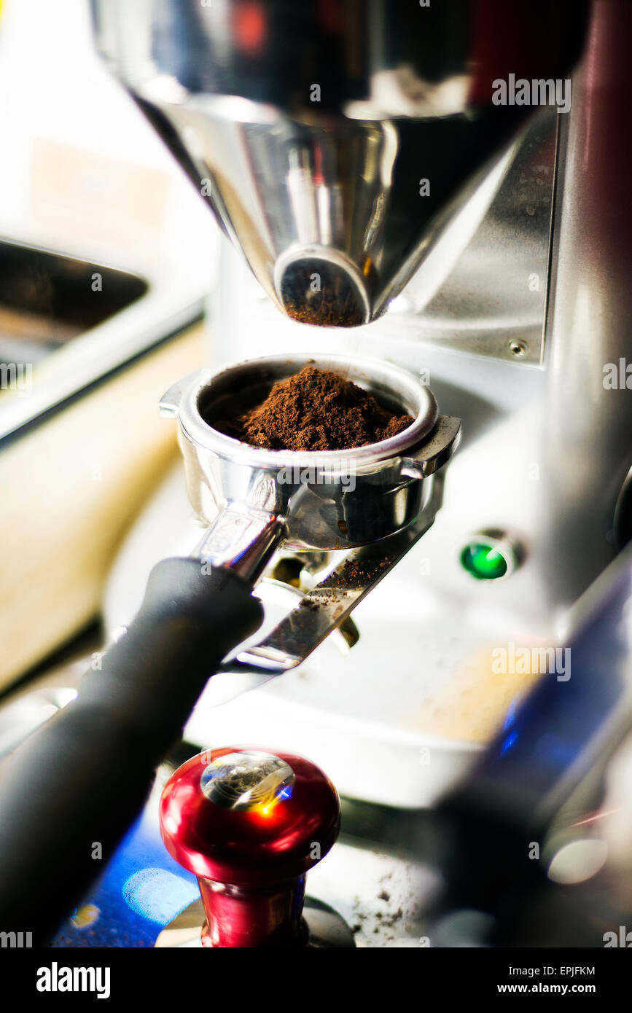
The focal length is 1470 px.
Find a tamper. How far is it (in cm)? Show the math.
Pixel: (251, 848)
Endpoints: (231, 747), (272, 945)
Apparent span = sqrt((272 - 231)^2 + (945 - 747)^2) = 202 px
True span ≈ 5.5 cm
Depth = focal length * true span / apparent span = 1470 * 5.5 / 202 = 40.0 cm
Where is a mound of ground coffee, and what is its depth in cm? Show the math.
Pixel: (315, 416)
Endpoints: (213, 423), (410, 416)
Apparent span = sqrt((410 - 213)^2 + (423 - 416)^2) = 197 px
True span ≈ 5.8 cm
Depth = focal length * true span / apparent span = 1470 * 5.8 / 197 = 43.3 cm
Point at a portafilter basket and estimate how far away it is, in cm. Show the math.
Pixel: (304, 476)
Endpoints: (184, 460), (446, 460)
Apparent span = 446 - 184 = 262 px
True span ≈ 7.4 cm
Depth = focal length * true span / apparent span = 1470 * 7.4 / 262 = 41.5 cm
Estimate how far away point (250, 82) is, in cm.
35.3
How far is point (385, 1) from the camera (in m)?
0.344
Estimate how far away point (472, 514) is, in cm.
47.2
